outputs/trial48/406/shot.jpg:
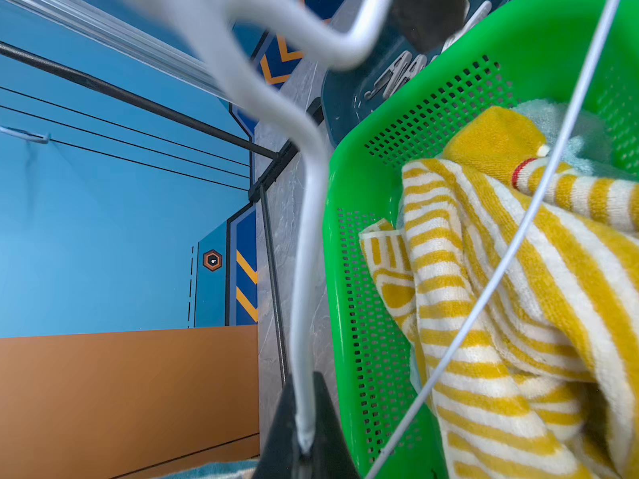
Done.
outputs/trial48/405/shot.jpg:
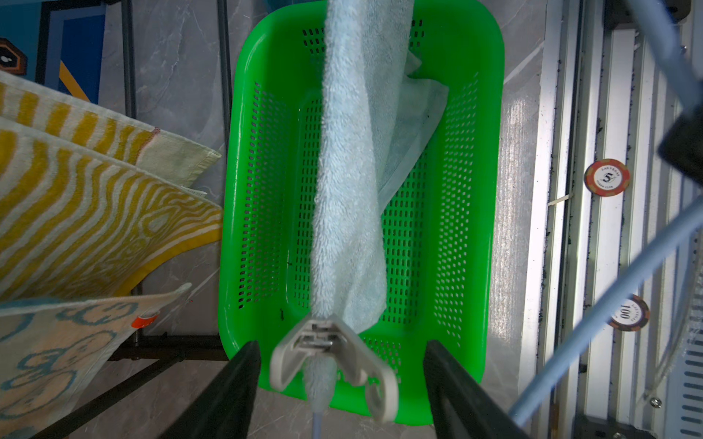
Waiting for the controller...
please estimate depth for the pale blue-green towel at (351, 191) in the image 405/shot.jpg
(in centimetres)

11.7 centimetres

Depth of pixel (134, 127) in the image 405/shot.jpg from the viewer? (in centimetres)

21.8 centimetres

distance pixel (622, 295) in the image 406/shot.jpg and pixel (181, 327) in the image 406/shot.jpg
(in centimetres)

58.6 centimetres

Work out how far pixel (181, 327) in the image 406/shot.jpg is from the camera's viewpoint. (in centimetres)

52.2 centimetres

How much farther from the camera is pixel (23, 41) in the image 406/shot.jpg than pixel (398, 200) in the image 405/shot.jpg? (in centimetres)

16.1 centimetres

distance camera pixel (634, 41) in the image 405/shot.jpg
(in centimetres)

27.9 centimetres

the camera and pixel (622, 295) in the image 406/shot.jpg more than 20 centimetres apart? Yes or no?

no

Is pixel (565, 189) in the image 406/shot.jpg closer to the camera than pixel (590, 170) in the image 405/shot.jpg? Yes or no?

yes

